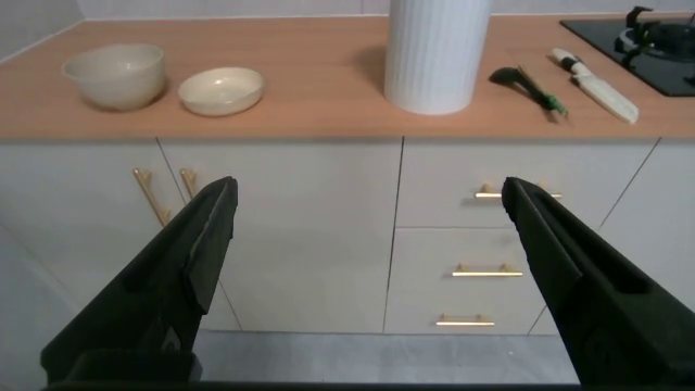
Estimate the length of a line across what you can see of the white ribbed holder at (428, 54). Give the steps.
Actual size: about 12.6 cm
Opposite edges: (387, 51), (480, 59)
Size in pixels = sqrt((480 - 387)^2 + (59 - 51)^2) = 93 px
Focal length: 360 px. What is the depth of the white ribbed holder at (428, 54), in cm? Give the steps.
Depth = focal length * actual size / size in pixels = 360 * 12.6 / 93 = 48.8 cm
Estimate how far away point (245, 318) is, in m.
0.917
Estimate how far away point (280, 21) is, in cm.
86.7
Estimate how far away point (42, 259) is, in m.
0.759
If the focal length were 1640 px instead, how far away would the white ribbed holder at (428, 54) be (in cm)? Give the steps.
Depth = focal length * actual size / size in pixels = 1640 * 12.6 / 93 = 222.2 cm
